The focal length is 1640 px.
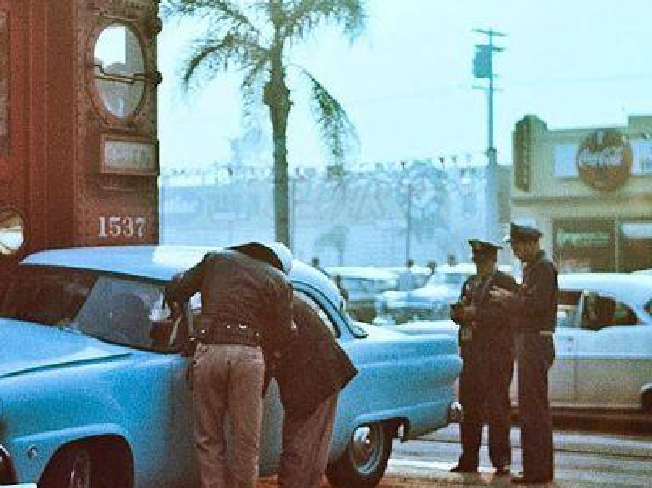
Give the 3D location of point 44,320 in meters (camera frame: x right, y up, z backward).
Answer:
(-1.56, -0.43, -9.05)

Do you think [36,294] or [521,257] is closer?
[36,294]

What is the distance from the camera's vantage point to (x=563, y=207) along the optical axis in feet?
124

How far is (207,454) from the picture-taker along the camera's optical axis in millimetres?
8587

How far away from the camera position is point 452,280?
131ft

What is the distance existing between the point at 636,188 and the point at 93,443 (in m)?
29.4

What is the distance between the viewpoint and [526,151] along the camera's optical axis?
126 ft

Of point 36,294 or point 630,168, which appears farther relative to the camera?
point 630,168

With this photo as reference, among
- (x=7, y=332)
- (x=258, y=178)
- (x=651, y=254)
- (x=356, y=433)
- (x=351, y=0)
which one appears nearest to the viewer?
(x=7, y=332)

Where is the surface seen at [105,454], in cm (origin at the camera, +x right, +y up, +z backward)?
(-114, -109, -845)

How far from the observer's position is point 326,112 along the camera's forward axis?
26.2m

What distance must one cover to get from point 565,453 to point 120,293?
5.17 meters

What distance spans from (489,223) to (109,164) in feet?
126

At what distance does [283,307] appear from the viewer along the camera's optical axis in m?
8.79

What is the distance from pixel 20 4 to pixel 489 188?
39339 millimetres

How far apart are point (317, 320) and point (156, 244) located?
2.02m

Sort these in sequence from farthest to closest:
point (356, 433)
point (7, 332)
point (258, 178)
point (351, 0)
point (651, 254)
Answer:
1. point (258, 178)
2. point (651, 254)
3. point (351, 0)
4. point (356, 433)
5. point (7, 332)

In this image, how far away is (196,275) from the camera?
8.64 metres

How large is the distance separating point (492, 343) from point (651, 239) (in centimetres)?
2537

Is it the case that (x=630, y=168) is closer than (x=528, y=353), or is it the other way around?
(x=528, y=353)

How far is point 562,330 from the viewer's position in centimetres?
1538

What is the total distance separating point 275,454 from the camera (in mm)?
9510

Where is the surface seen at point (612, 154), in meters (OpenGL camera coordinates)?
(6.37, 2.01, -36.73)
